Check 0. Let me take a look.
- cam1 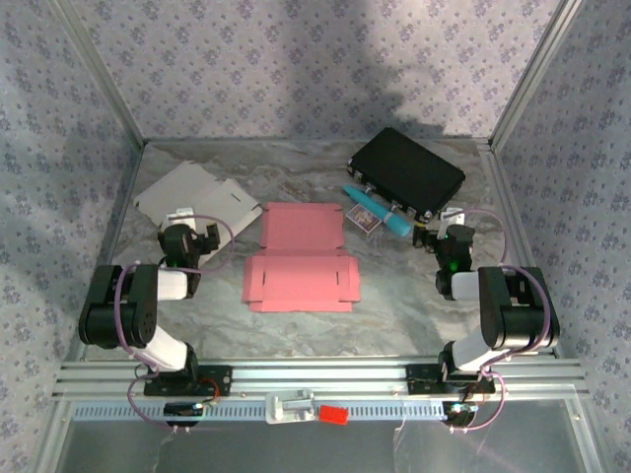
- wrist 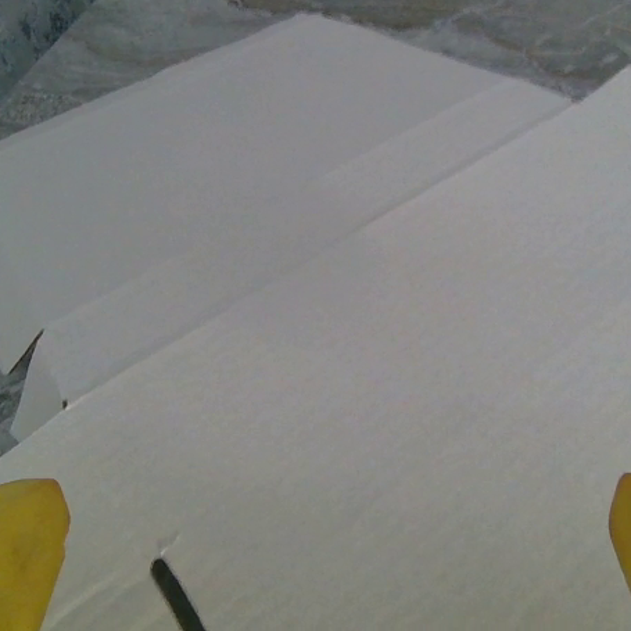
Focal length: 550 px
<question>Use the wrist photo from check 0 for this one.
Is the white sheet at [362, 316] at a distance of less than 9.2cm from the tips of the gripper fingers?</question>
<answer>Yep.</answer>
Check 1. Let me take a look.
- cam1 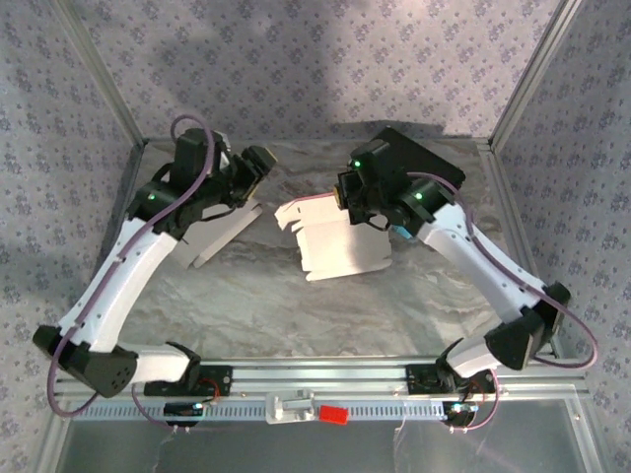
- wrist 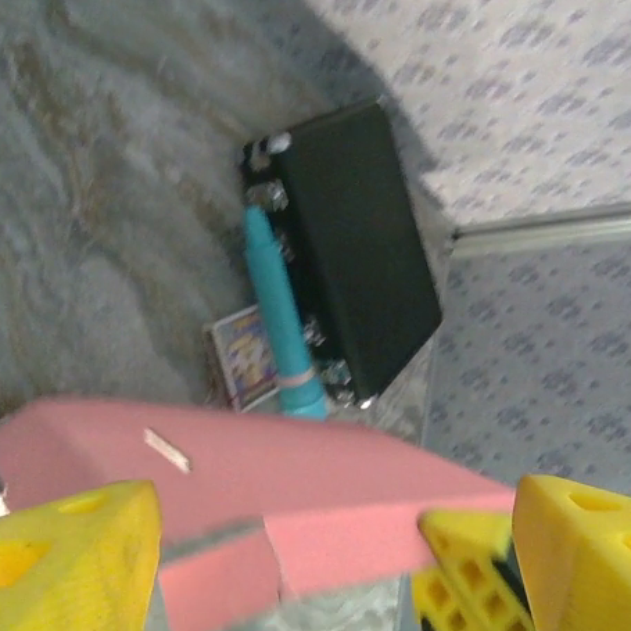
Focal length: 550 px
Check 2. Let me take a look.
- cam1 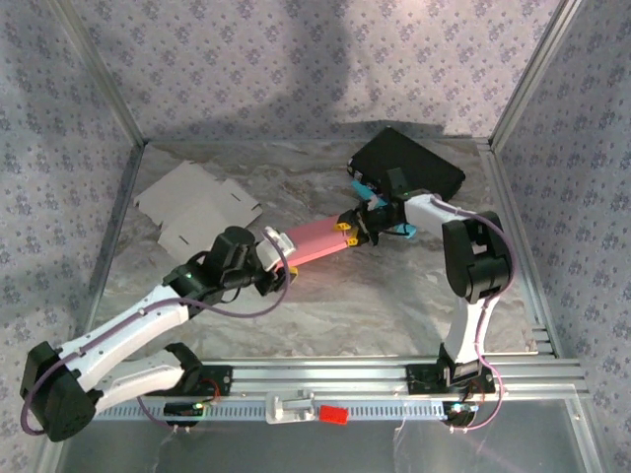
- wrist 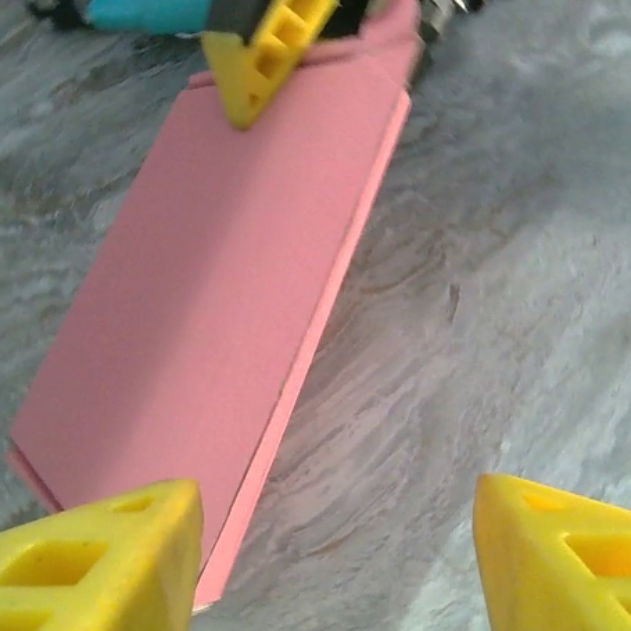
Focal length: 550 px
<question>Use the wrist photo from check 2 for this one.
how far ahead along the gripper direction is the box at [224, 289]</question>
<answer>For the fingertips to be even with the box at [224, 289], the arm must advance 10.7cm.</answer>
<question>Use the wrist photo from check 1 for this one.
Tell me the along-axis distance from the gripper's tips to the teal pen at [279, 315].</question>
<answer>Measured along the approach axis, the fingertips are short of the teal pen at [279, 315] by 39.5cm.</answer>
